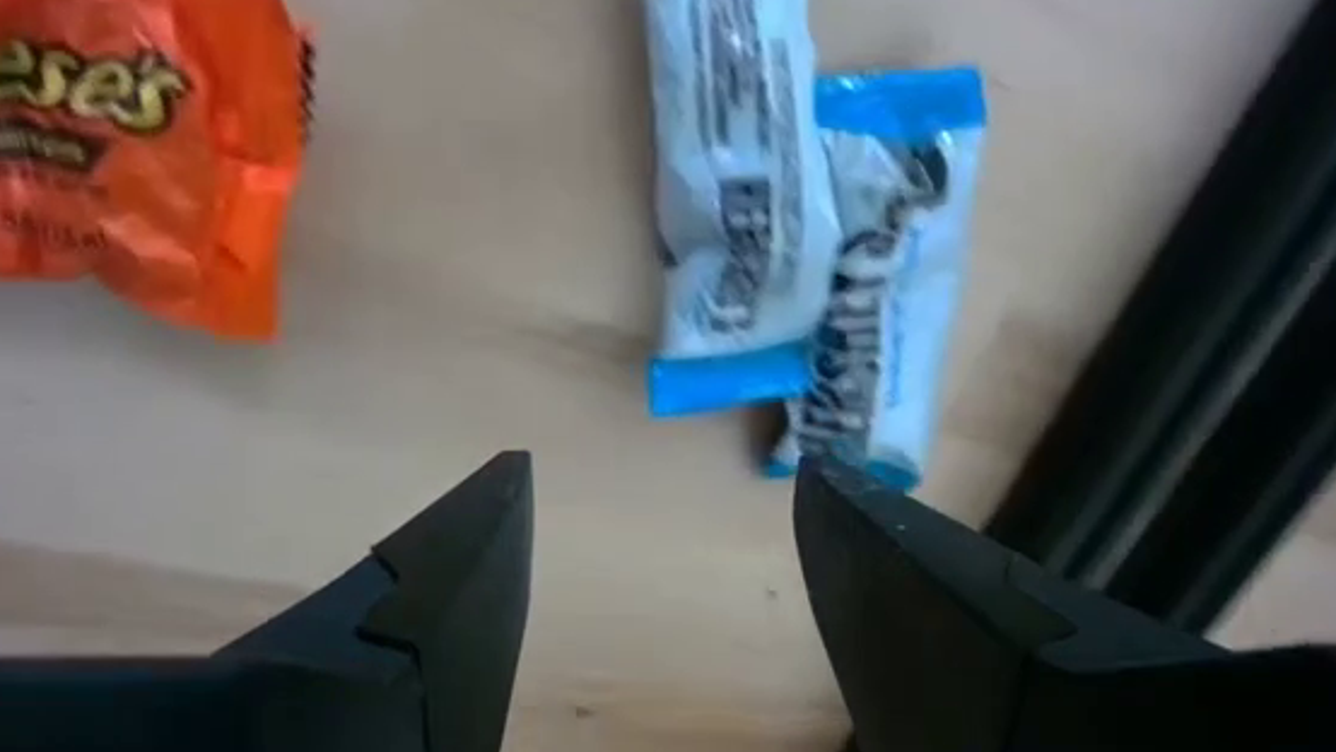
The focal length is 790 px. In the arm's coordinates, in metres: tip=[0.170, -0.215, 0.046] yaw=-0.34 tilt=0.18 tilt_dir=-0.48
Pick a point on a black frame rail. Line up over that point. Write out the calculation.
Black frame rail: pixel (1194, 394)
Going straight down, the gripper lands at: (614, 357)
Gap right in the picture ≈ 0.131 m
Gap up in the picture ≈ -0.014 m
Picture right, in the arm's axes = (cos(yaw), sin(yaw)) = (cos(-0.34), sin(-0.34)) = (0.943, -0.333)
Picture up, in the arm's axes = (-sin(yaw), cos(yaw)) = (0.333, 0.943)
Move = gap right × picture right + gap up × picture up = 0.131 × (0.943, -0.333) + (-0.014) × (0.333, 0.943) = (0.119, -0.057) m
Goal = tip + move = (0.170, -0.215) + (0.119, -0.057) = (0.289, -0.272) m
Distance to move = √(0.119² + (-0.057)²) = 0.132 m
Lined up before the move (within 0.02 m)? 0.132 ≥ 0.02, so no
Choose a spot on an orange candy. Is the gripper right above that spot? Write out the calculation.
Orange candy: pixel (73, 114)
Going straight down, the gripper lands at: (614, 357)
Gap right in the picture ≈ -0.080 m
Gap up in the picture ≈ 0.050 m
Picture right, in the arm's axes = (cos(yaw), sin(yaw)) = (cos(-0.34), sin(-0.34)) = (0.943, -0.333)
Picture up, in the arm's axes = (-sin(yaw), cos(yaw)) = (0.333, 0.943)
Move = gap right × picture right + gap up × picture up = -0.080 × (0.943, -0.333) + 0.050 × (0.333, 0.943) = (-0.059, 0.074) m
Goal = tip + move = (0.170, -0.215) + (-0.059, 0.074) = (0.111, -0.141) m
Distance to move = √((-0.059)² + 0.074²) = 0.095 m
Lined up (within 0.02 m)? 0.095 ≥ 0.02, so no
